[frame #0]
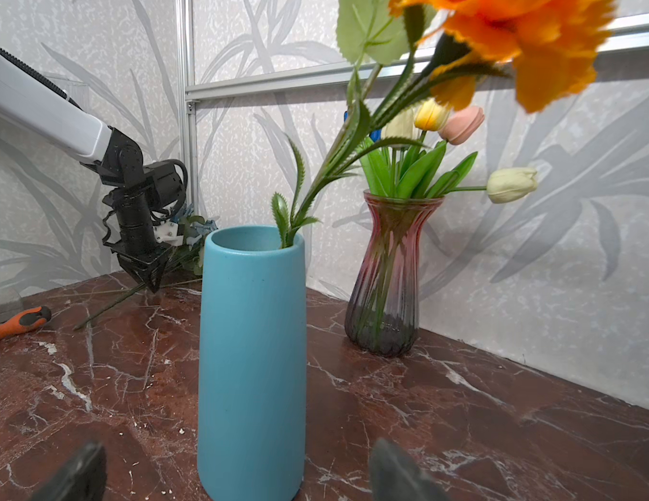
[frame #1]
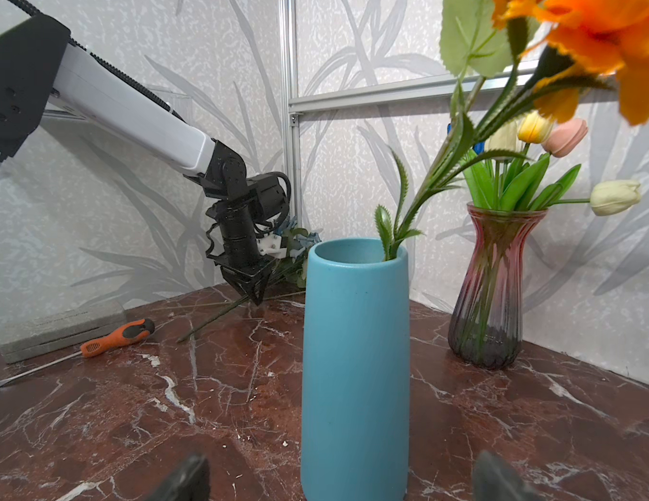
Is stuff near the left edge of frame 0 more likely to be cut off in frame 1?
no
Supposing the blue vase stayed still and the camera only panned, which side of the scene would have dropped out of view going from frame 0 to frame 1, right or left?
right
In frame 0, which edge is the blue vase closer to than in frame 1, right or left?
left
